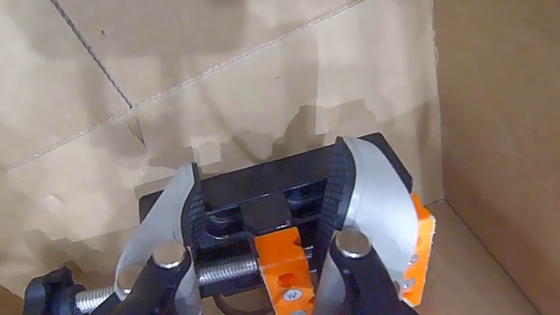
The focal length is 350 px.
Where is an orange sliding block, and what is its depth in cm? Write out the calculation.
Location: (282, 262)
Endpoints: (268, 291), (310, 278)
Apparent span = √((310 - 268)² + (291 - 278)²) = 44 px
True span ≈ 1.6 cm
Distance = focal length · true span / apparent span = 350 · 1.6 / 44 = 12.7 cm
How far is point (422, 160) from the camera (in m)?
0.174
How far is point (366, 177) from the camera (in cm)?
9.8
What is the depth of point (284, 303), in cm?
12.8
